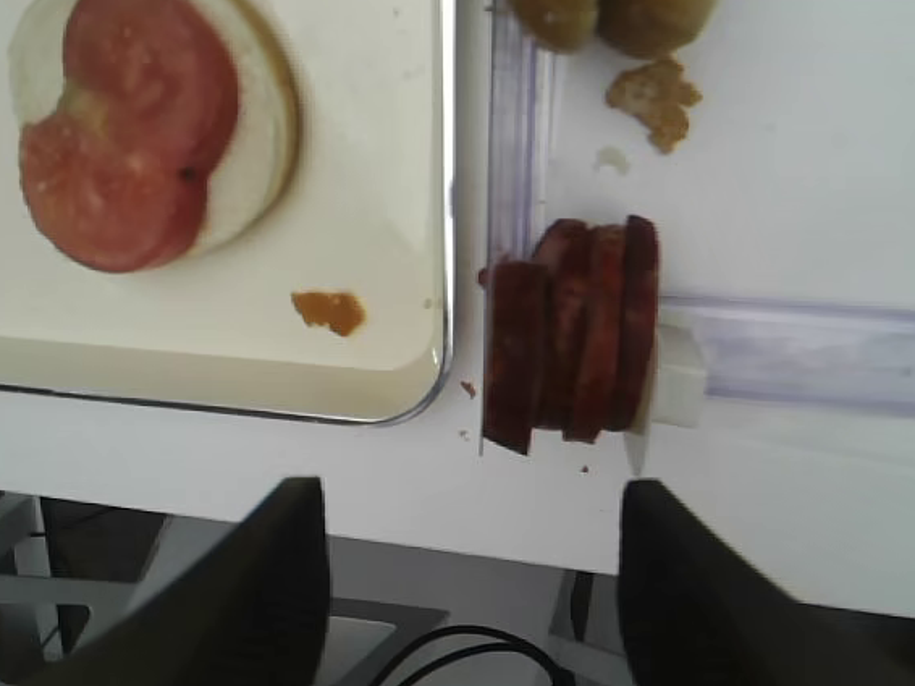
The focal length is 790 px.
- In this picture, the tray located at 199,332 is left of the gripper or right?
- The answer is left.
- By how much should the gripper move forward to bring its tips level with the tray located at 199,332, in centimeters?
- It's 16.3 cm.
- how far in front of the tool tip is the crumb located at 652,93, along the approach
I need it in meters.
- Roughly 0.143 m ahead of the tips.
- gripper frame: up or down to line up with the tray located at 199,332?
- It's down in the gripper's frame.
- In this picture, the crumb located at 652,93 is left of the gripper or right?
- My answer: right.
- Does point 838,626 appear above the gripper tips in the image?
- No.
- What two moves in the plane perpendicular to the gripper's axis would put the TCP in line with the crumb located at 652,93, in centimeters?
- You'd move 5.3 cm right and 5.2 cm up.
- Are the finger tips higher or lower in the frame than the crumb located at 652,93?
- In the frame, the finger tips appear lower than the crumb located at 652,93.
